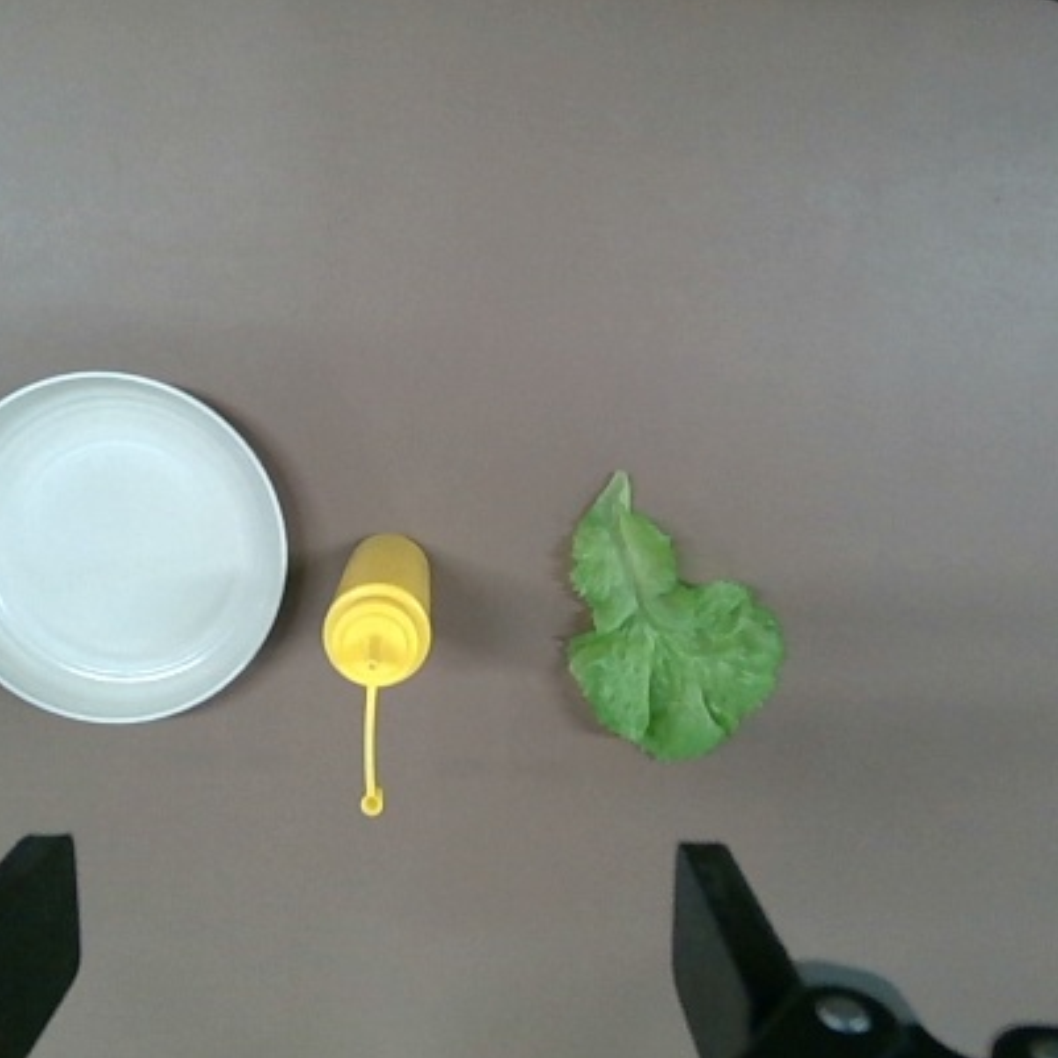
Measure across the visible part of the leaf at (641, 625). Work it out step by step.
Actual size ~ 13.9 cm
Opposite edges: (573, 561), (742, 720)
Size in the image = sqrt((742 - 573)**2 + (720 - 561)**2) = 232 px
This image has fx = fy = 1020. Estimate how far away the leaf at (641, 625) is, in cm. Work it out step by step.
Depth = focal length * actual size / size in the image = 1020 * 13.9 / 232 = 61.1 cm
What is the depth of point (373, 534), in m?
0.589
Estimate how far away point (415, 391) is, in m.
0.577
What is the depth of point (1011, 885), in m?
0.624
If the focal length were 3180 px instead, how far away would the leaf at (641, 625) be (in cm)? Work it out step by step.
Depth = focal length * actual size / size in the image = 3180 * 13.9 / 232 = 190.5 cm
